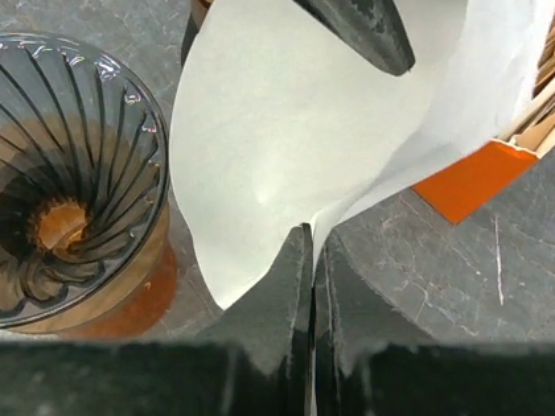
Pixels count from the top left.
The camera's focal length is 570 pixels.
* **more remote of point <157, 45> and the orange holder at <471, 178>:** point <157, 45>
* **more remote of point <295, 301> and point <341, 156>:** point <341, 156>
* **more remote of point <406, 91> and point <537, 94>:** point <537, 94>
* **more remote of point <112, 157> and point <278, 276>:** point <112, 157>
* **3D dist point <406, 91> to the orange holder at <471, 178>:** 24.3 cm
